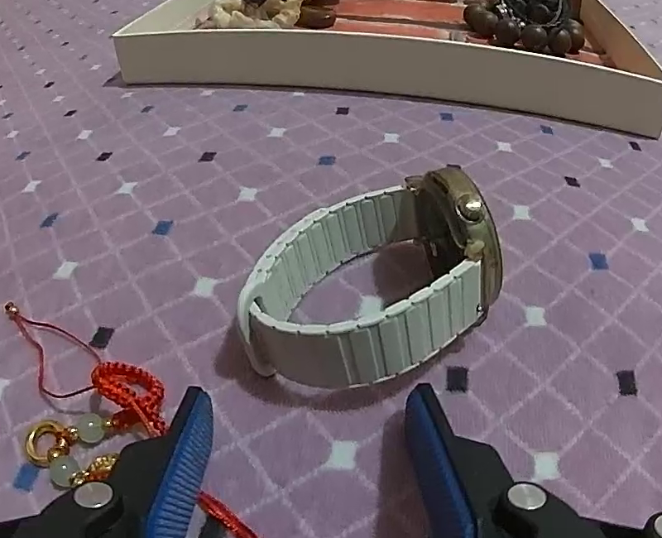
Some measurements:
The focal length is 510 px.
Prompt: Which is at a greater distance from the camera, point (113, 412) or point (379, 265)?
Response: point (379, 265)

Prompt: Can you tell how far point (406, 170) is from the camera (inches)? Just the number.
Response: 8.1

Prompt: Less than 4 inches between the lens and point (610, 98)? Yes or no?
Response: No.

